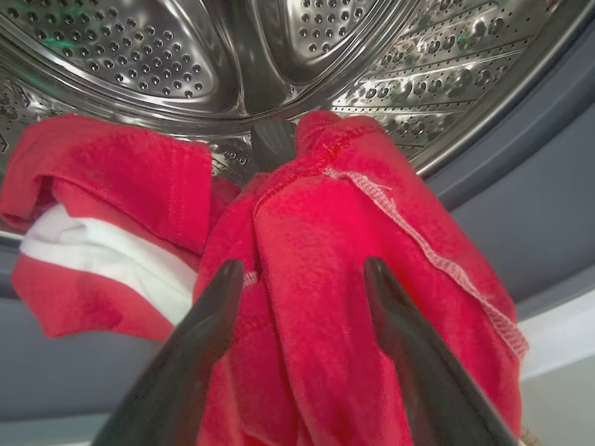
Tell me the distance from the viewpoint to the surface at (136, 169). 14.1 centimetres.
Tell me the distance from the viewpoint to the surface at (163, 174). 14.7 centimetres.
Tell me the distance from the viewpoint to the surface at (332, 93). 37.5 centimetres.
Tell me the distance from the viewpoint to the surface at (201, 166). 15.5 centimetres.
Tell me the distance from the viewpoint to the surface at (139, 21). 30.9 centimetres.
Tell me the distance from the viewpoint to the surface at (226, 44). 33.9 centimetres.
